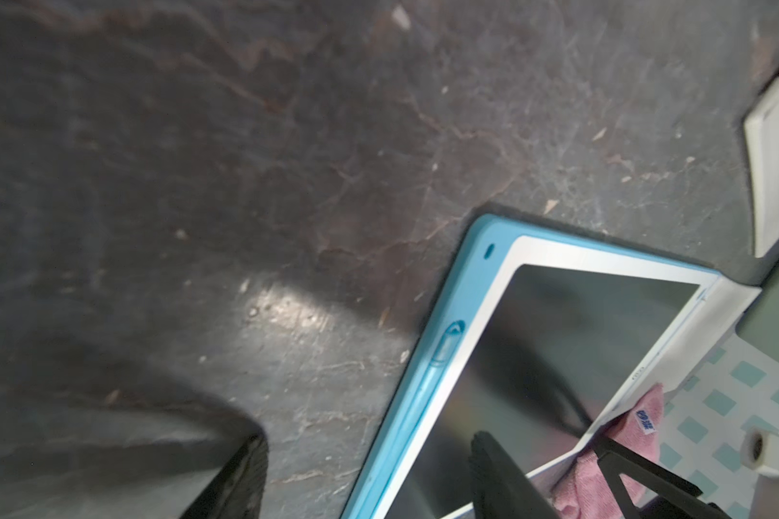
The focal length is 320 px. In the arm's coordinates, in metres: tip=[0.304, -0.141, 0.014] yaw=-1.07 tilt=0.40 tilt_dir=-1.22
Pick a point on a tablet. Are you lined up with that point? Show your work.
Tablet: at (550, 365)
Where the gripper would land: (351, 428)
Gap right in the picture ≈ 0.093 m
Gap up in the picture ≈ -0.013 m (measured parallel to the ground, though from here the point appears above the landing spot)
Picture right, in the arm's axes = (cos(yaw), sin(yaw)) = (cos(-1.07), sin(-1.07)) = (0.480, -0.877)
Picture up, in the arm's axes = (-sin(yaw), cos(yaw)) = (0.877, 0.480)
Move = gap right × picture right + gap up × picture up = 0.093 × (0.480, -0.877) + (-0.013) × (0.877, 0.480) = (0.033, -0.088) m
Target = tip + move = (0.304, -0.141) + (0.033, -0.088) = (0.337, -0.229) m
Distance to move = √(0.033² + (-0.088)²) = 0.094 m
Lined up (within 0.02 m)? 0.094 ≥ 0.02, so no
